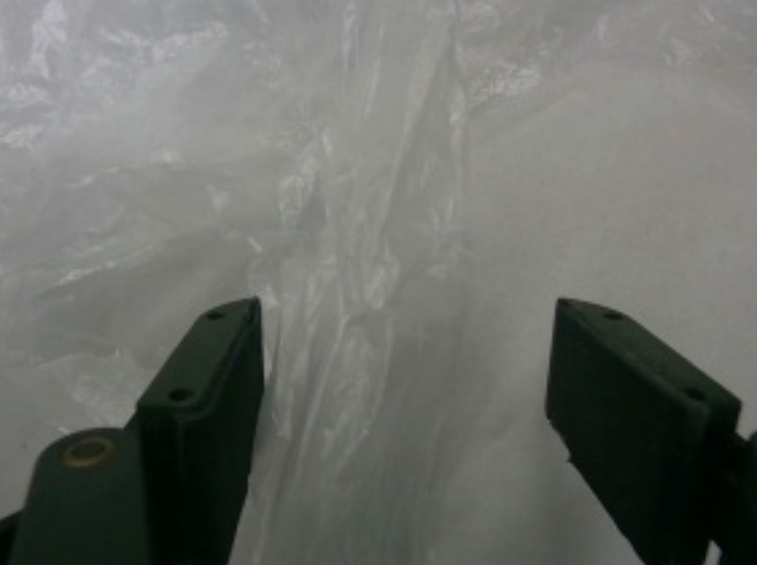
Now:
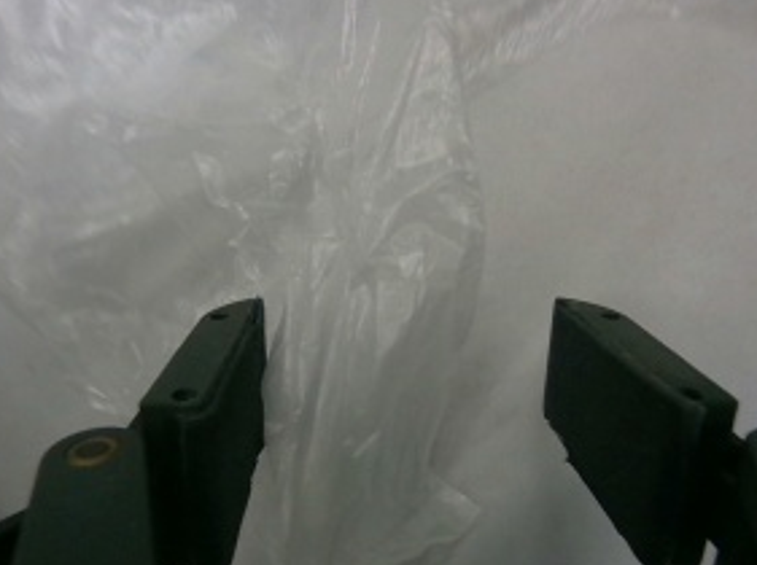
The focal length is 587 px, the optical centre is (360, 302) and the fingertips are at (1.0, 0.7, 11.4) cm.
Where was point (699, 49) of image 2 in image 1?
[694, 96]
